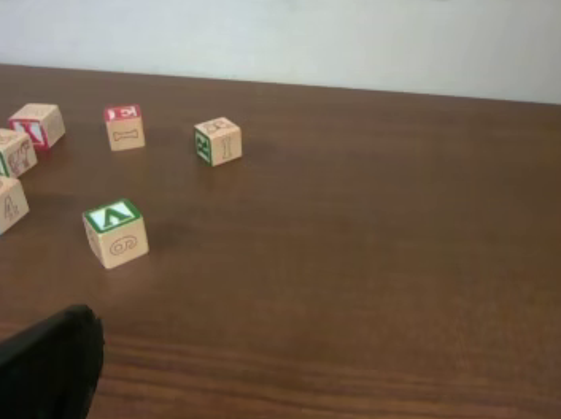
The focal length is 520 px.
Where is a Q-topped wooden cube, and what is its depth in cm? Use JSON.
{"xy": [216, 134], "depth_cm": 45.0}
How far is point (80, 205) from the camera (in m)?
0.40
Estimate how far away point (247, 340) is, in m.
0.30
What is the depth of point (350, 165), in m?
0.47
